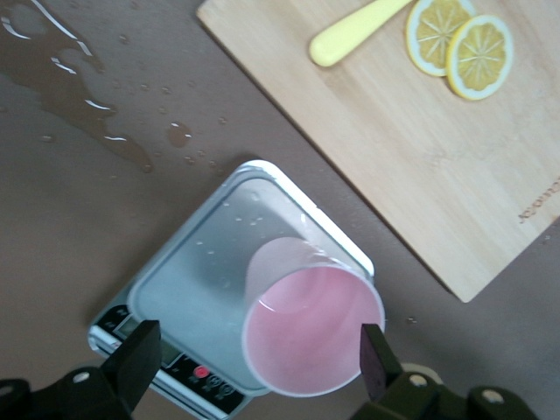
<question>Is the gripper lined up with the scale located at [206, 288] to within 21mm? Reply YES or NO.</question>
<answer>NO</answer>
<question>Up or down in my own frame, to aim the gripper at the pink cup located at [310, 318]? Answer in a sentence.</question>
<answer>In the end effector's frame, pointing straight at the pink cup located at [310, 318] requires the gripper to move down.</answer>
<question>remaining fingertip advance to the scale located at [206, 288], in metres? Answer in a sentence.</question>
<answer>The approach depth from the fingertips to the scale located at [206, 288] is about 0.085m.</answer>
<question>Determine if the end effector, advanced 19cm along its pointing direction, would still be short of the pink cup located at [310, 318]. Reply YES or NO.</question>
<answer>NO</answer>
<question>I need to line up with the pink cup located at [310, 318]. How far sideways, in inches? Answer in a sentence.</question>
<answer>The left/right gap between the gripper fingers and the pink cup located at [310, 318] measures 1.2in to the right.</answer>
